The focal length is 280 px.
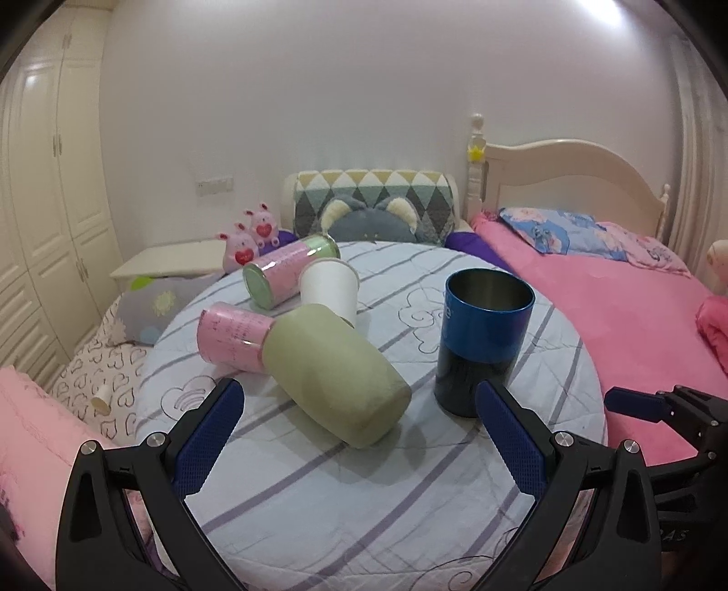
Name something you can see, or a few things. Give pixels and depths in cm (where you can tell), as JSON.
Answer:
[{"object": "round striped table", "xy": [364, 491], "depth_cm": 15.9}, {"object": "pink bed", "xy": [637, 309]}, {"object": "green cup", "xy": [335, 373], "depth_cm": 18.1}, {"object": "white cup", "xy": [330, 289], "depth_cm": 28.8}, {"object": "wardrobe", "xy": [50, 191]}]

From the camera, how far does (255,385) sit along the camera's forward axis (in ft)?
0.80

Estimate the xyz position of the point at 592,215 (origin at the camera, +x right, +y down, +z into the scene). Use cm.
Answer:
(138.8, -49.6, 117.2)

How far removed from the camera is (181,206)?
4.245ft

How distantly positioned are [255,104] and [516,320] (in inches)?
54.60

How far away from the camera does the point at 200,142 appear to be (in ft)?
3.62

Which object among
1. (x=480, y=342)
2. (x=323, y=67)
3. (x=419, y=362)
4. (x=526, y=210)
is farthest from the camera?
(x=526, y=210)

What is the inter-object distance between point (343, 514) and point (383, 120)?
1312 mm

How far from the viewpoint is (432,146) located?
110.9 cm

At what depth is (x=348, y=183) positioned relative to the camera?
1.10 metres

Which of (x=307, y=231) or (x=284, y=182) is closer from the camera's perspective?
(x=307, y=231)

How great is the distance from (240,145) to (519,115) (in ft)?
4.49

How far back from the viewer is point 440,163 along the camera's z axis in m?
1.15

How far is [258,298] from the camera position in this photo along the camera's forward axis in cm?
35.7

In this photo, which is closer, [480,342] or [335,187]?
[480,342]

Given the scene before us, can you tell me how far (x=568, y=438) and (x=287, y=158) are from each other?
1.37m

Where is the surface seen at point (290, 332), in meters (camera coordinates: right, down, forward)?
(-0.050, 0.025, 0.204)

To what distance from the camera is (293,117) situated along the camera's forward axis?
106.1 centimetres
